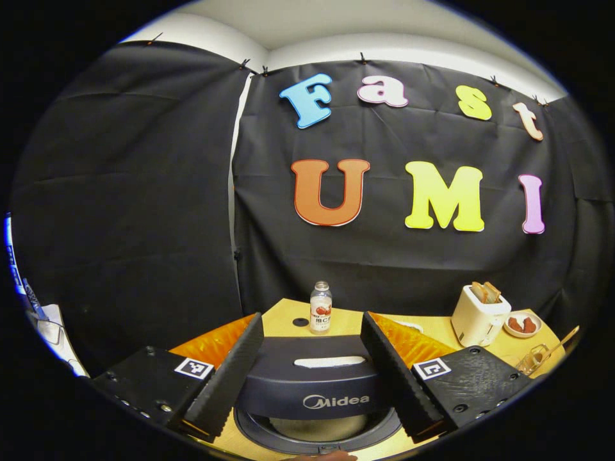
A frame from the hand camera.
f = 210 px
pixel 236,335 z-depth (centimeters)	11.0
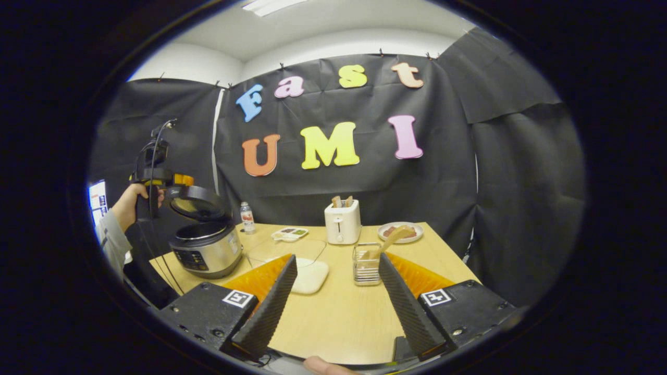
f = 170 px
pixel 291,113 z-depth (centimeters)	100.9
